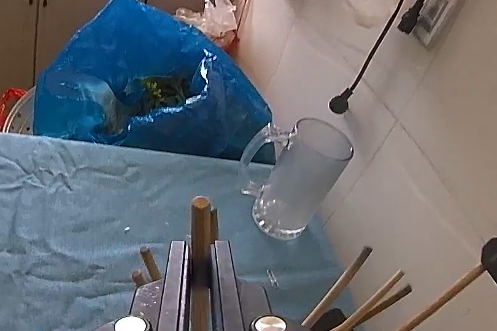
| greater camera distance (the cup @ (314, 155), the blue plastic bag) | blue plastic bag |
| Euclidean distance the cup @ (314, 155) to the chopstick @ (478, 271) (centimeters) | 26.4 |
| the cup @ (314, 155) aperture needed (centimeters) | 11.7 |
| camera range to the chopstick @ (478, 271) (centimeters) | 15.7 |
